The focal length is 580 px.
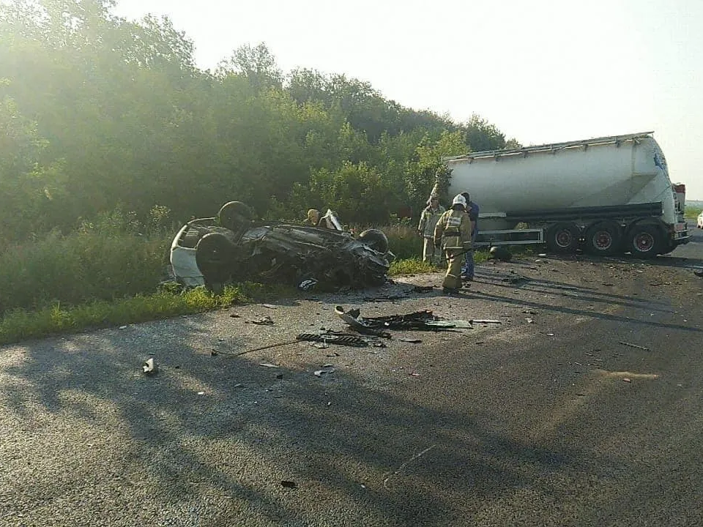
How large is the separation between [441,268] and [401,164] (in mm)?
18076

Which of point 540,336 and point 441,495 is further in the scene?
point 540,336

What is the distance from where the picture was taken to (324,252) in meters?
11.4

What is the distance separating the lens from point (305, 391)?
523 cm

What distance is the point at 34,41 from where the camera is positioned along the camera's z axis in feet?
77.3

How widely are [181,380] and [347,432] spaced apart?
2057mm

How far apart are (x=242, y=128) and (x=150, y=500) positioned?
1032 inches

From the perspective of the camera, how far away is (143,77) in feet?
80.8

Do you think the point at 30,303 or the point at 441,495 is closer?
the point at 441,495

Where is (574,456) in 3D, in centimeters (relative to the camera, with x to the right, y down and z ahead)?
(150, 130, 380)

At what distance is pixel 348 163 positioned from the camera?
82.1ft

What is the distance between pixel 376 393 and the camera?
16.9 ft

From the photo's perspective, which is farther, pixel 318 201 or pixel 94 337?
pixel 318 201

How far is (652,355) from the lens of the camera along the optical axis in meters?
6.58

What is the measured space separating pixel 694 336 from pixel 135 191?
2019 cm

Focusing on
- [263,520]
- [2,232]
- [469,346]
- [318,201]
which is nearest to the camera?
[263,520]

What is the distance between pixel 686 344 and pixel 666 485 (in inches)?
175

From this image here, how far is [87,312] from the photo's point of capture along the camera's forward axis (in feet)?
28.5

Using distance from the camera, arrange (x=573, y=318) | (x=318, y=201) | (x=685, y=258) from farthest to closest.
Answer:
(x=318, y=201) > (x=685, y=258) > (x=573, y=318)

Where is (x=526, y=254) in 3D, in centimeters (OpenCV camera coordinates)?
(635, -33, 2065)

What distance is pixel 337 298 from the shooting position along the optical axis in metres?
10.9

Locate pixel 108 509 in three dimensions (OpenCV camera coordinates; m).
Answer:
(-1.29, 1.31, 3.19)

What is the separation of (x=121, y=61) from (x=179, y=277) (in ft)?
61.6
